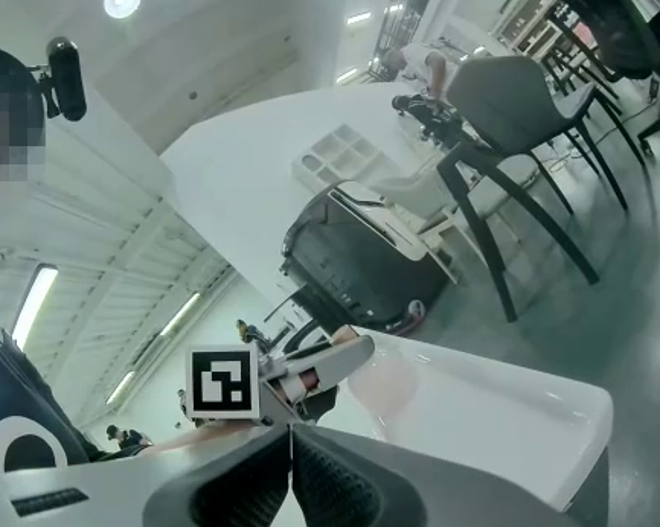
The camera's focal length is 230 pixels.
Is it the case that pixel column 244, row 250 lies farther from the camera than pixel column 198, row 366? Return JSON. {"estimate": true}
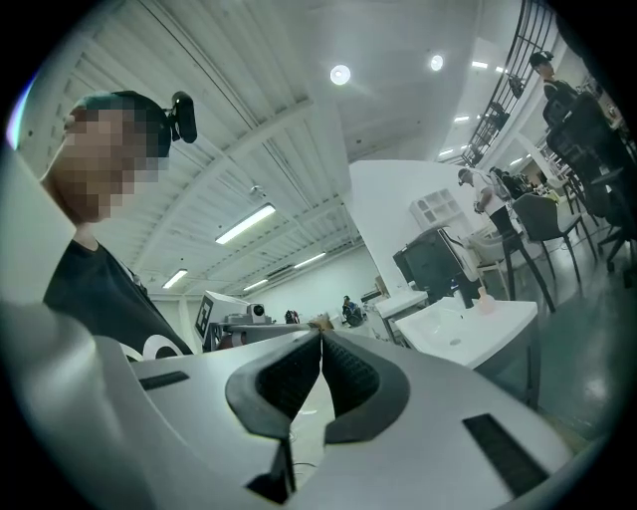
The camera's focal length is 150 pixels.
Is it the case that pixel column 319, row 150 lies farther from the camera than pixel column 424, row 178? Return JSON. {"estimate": false}
